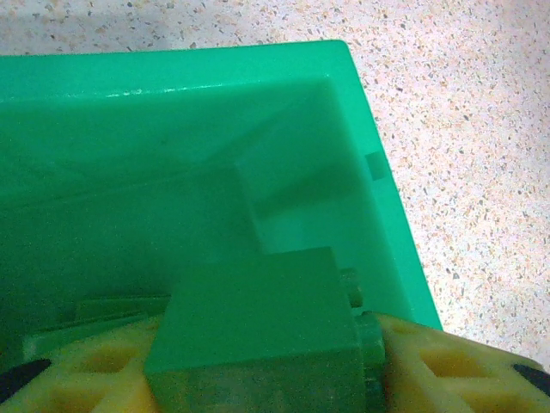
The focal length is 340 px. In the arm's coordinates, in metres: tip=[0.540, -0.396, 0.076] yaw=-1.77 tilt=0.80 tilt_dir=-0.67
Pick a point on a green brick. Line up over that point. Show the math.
Green brick: pixel (258, 317)
Where the gripper would land: (279, 329)
Gap right in the picture ≈ -0.016 m
Gap up in the picture ≈ 0.006 m
Picture right, in the arm's axes = (cos(yaw), sin(yaw)) = (cos(-1.77), sin(-1.77)) = (-0.198, -0.980)
Picture up, in the arm's axes = (-sin(yaw), cos(yaw)) = (0.980, -0.198)
Move = gap right × picture right + gap up × picture up = -0.016 × (-0.198, -0.980) + 0.006 × (0.980, -0.198) = (0.009, 0.014) m
Target = tip + move = (0.540, -0.396) + (0.009, 0.014) = (0.549, -0.382) m
Length of the move = √(0.009² + 0.014²) = 0.017 m
Lined up before the move (within 0.02 m)? 0.017 < 0.02, so yes
